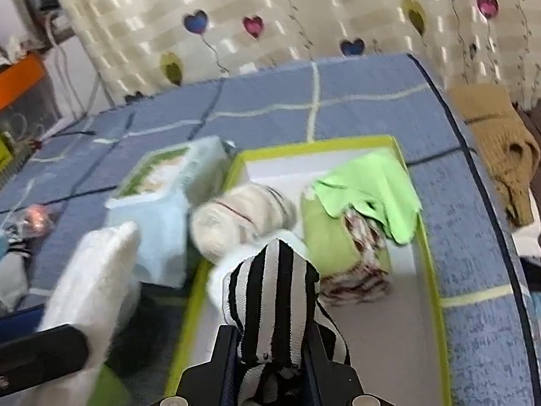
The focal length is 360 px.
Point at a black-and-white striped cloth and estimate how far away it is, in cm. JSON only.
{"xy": [270, 292], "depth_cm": 11.7}
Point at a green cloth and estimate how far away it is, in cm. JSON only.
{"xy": [374, 184], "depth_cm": 25.6}
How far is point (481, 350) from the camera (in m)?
0.19
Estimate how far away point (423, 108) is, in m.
0.37
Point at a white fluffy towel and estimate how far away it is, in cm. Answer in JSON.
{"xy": [244, 213], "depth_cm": 24.4}
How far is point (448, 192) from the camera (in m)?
0.28
